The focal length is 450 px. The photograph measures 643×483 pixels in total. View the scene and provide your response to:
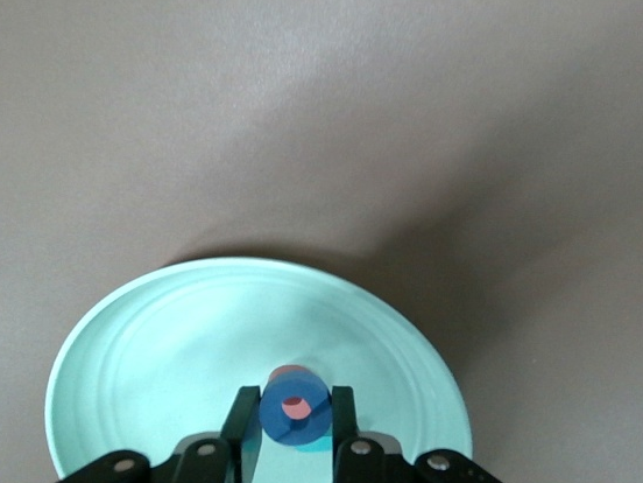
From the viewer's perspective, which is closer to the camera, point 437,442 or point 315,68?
point 315,68

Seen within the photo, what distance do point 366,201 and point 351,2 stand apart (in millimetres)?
78

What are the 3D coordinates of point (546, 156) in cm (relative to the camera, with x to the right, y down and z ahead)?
(9.3, -3.5, 18.6)

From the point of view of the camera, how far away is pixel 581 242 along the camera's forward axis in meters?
0.195

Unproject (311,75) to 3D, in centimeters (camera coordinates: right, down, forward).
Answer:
(-0.4, -6.7, 18.2)

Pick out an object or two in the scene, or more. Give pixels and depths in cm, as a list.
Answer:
- green plate (121, 354): 21.5 cm

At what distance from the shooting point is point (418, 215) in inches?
7.71

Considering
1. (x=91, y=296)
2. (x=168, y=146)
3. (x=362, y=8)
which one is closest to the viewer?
(x=362, y=8)

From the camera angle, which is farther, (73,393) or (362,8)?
(73,393)

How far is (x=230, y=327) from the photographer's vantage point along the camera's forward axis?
210 millimetres

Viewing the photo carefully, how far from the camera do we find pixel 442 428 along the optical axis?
0.206 meters

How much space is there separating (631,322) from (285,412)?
0.546 feet

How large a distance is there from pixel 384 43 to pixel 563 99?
2.94 inches

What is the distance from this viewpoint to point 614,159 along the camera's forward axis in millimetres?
184

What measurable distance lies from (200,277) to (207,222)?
0.086 feet

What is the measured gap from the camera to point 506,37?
173mm

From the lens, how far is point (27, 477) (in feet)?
0.833

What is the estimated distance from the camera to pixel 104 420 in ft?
0.740
